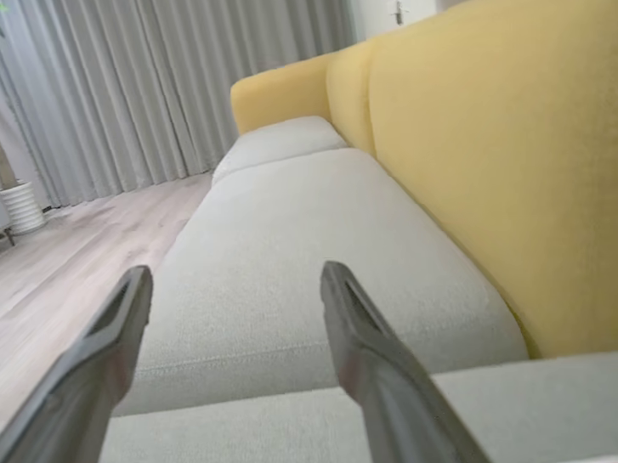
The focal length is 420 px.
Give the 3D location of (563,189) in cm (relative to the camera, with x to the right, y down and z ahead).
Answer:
(24.6, -4.0, 45.8)

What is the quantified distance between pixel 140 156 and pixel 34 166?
3.396ft

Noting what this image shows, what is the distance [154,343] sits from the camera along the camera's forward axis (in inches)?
21.34

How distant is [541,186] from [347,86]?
53.63 inches

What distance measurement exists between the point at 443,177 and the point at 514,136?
0.268m

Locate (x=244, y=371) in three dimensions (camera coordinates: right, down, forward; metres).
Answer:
(-0.079, 0.173, 0.504)

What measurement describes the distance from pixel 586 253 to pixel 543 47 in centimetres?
20.9

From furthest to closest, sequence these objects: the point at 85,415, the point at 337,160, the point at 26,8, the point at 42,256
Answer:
the point at 26,8 → the point at 42,256 → the point at 337,160 → the point at 85,415

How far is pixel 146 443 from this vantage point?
34.3cm

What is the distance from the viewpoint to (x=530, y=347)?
55.2 cm

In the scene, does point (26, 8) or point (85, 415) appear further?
point (26, 8)

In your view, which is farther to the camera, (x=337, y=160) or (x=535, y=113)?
(x=337, y=160)

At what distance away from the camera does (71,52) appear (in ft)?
10.535

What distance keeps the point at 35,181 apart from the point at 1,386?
2.980m

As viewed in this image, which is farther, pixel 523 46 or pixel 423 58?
pixel 423 58

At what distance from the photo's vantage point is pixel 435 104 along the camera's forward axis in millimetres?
783

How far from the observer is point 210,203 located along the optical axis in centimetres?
113.1

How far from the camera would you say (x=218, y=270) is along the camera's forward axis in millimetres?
678

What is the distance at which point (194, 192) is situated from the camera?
9.735 ft

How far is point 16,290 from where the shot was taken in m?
1.795

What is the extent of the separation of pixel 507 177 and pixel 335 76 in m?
1.715

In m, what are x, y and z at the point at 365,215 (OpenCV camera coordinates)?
(0.102, -0.030, 0.809)

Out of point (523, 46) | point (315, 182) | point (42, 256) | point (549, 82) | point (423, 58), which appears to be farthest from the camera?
point (42, 256)
